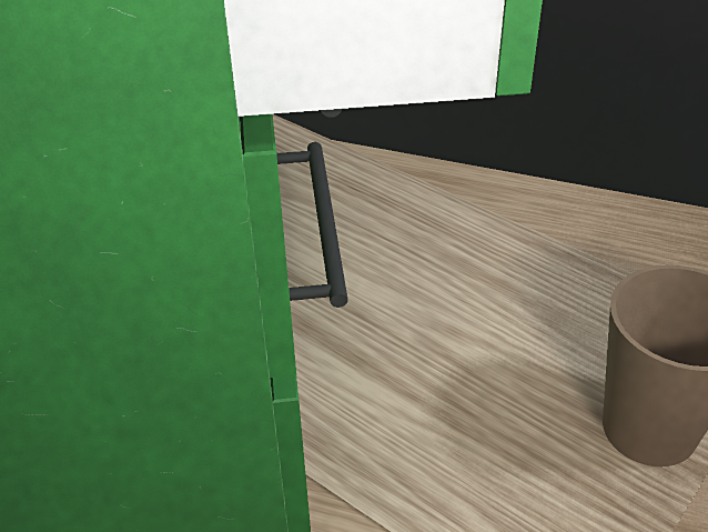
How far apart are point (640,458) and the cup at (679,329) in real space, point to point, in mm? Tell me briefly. Best guess: 81 millimeters.
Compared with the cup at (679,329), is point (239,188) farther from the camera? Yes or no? no
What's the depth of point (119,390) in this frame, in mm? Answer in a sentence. I'd say 355 millimeters.
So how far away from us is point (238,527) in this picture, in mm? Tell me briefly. Maybe 428 millimeters.
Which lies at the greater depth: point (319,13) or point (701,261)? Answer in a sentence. Point (701,261), it's more distant.
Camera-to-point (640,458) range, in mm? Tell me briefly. Depth: 522 millimeters.
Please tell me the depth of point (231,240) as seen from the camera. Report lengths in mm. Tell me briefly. Depth: 312 millimeters.
